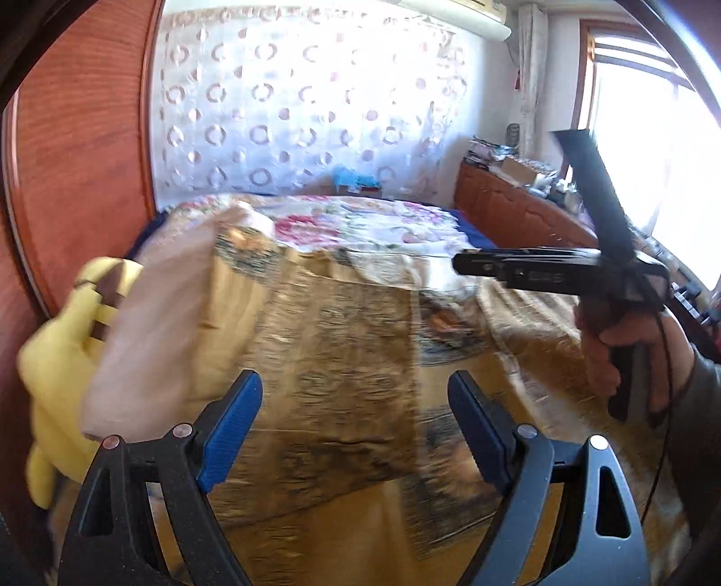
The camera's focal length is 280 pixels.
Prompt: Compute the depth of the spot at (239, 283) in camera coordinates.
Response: Looks like 20.7 cm.

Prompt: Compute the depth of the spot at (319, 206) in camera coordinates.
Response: Looks like 119.5 cm.

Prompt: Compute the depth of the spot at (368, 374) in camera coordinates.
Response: Looks like 19.0 cm.

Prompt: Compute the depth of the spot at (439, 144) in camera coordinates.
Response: Looks like 179.6 cm.

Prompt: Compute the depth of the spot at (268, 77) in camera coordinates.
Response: Looks like 129.4 cm.

